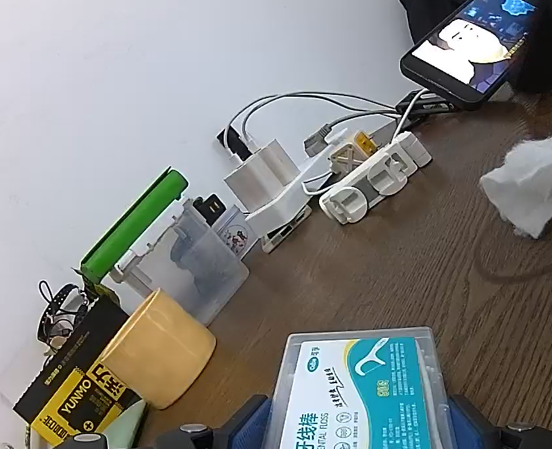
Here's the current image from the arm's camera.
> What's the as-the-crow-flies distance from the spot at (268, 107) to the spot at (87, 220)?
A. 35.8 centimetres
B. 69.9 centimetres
A
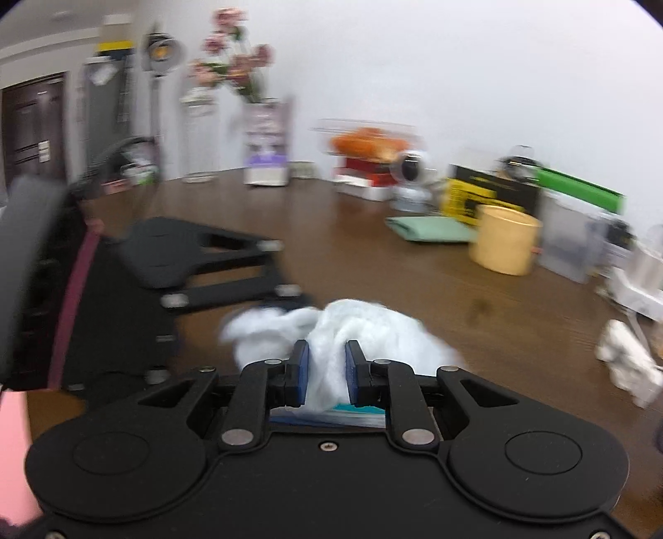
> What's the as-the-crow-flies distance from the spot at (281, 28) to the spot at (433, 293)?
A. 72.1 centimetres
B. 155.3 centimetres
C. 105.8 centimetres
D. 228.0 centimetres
C
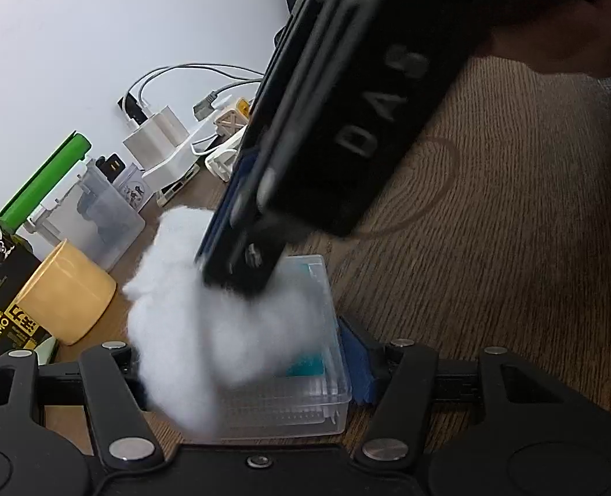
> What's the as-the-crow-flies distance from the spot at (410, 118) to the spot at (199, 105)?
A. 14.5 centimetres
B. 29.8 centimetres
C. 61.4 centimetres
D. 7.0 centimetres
C
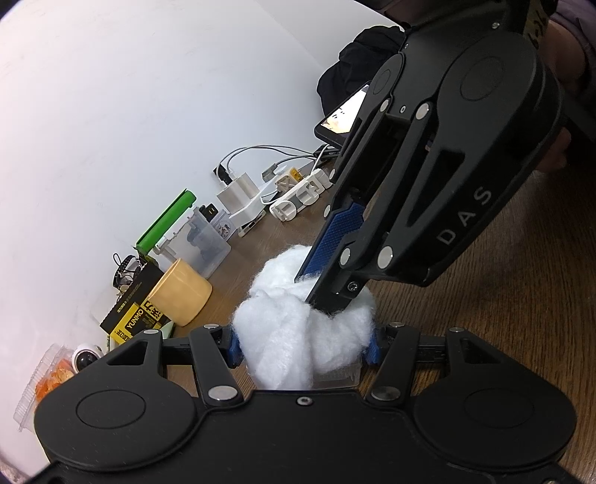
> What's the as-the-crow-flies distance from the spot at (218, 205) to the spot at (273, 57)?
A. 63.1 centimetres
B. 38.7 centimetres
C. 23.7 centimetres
A
